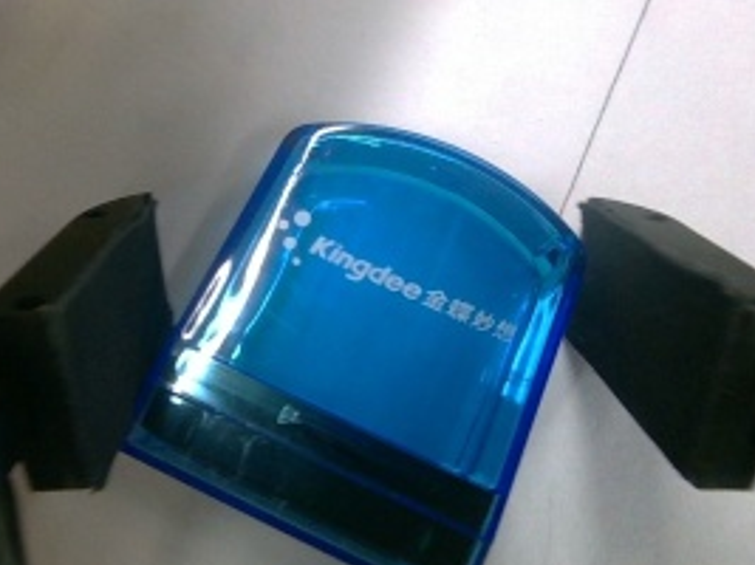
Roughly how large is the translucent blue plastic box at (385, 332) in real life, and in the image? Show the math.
True span ≈ 5.8 cm
Edges: (289, 530), (471, 156)
Span in pixels = √((471 − 289)² + (530 − 156)²) = 416 px
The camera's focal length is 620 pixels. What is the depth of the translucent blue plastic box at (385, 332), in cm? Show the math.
Depth = focal length × true span ÷ span in pixels = 620 × 5.8 ÷ 416 = 8.6 cm
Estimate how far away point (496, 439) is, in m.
0.08
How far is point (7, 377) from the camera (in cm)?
6.5
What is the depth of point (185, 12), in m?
0.12
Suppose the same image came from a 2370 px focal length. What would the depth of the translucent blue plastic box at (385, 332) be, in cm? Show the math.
Depth = focal length × true span ÷ span in pixels = 2370 × 5.8 ÷ 416 = 33.0 cm
